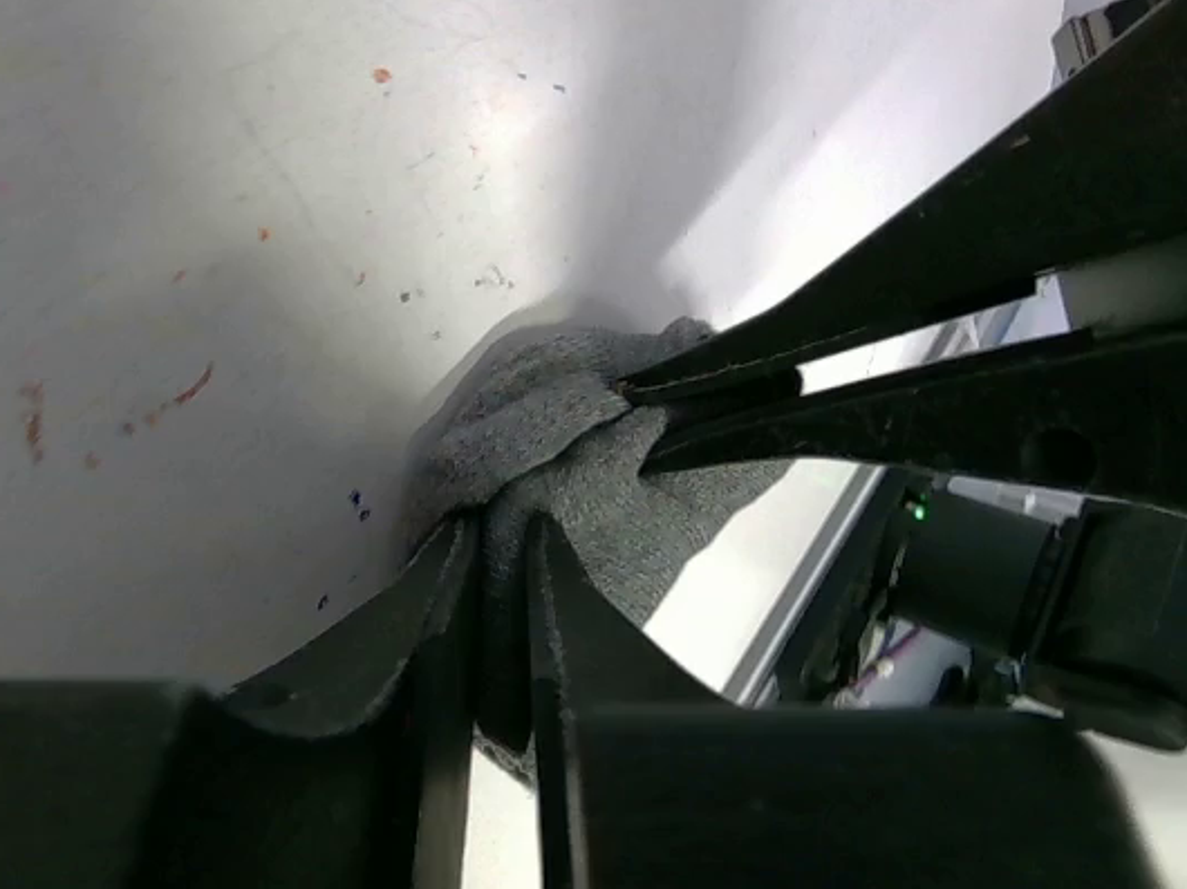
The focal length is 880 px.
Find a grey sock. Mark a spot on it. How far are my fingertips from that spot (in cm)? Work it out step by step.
Where the fingertips would meet: pixel (506, 533), depth ≈ 14.9 cm
Grey sock: pixel (540, 440), depth ≈ 14.4 cm
Forward = object depth − fingertip depth = 14.4 − 14.9 = -0.5 cm
Right of the fingertips ≈ 0.6 cm
Down from the fingertips ≈ -1.6 cm
Total distance = √(forward² + right² + down²) = √((-0.5)² + 0.6² + (-1.6)²) = 1.8 cm
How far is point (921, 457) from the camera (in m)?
0.112
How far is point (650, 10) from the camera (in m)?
0.162
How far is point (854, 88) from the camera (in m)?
0.248
